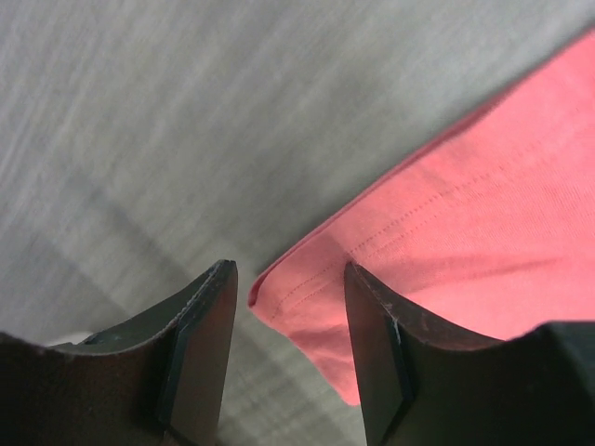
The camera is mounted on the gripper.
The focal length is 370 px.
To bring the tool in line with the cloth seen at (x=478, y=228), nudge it right.
